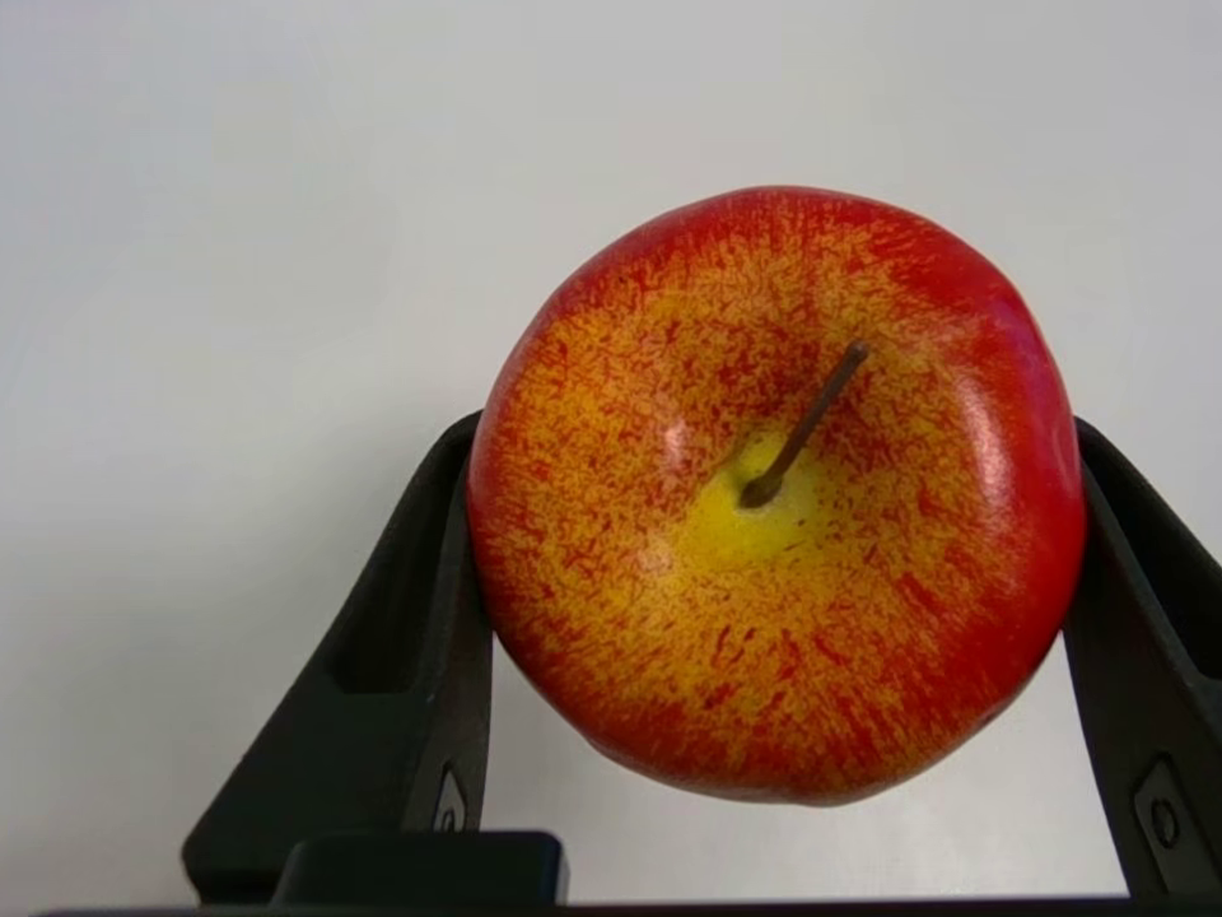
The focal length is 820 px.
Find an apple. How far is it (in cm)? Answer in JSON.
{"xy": [782, 645], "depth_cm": 8.3}
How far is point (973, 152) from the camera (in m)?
0.33
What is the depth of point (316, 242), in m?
0.28
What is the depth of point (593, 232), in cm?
29.3
